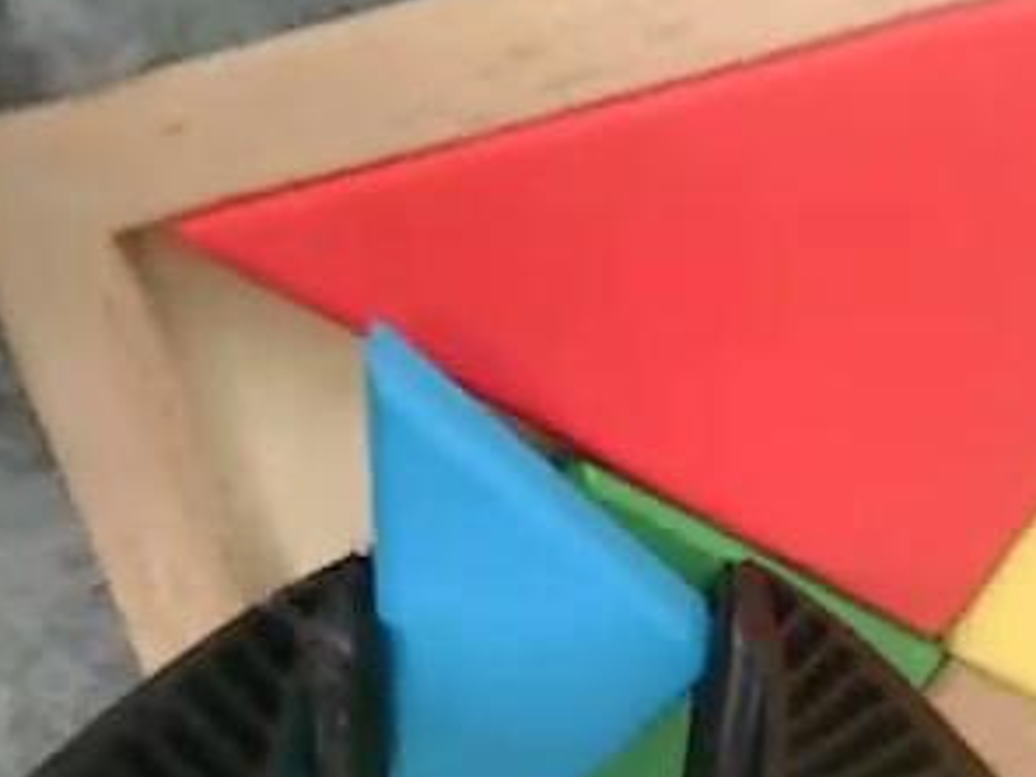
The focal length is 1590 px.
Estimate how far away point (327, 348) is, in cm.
12.7
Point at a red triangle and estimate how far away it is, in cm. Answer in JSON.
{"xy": [841, 292], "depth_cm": 11.8}
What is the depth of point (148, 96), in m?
0.110
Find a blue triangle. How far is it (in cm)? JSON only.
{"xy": [544, 638], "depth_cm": 11.2}
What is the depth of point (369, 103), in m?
0.112
